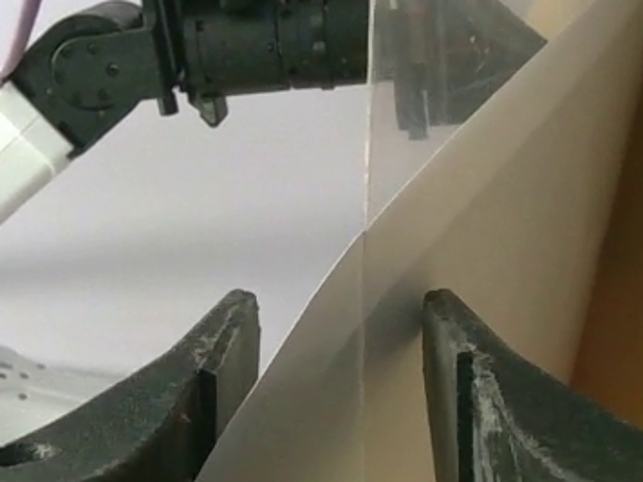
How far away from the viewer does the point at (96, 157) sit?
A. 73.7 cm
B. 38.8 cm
A
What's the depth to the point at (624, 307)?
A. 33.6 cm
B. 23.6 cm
A
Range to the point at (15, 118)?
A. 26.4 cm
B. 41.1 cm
B
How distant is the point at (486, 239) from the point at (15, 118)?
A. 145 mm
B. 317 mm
B
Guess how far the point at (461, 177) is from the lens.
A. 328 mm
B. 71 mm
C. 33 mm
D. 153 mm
D
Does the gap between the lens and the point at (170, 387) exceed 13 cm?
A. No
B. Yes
A
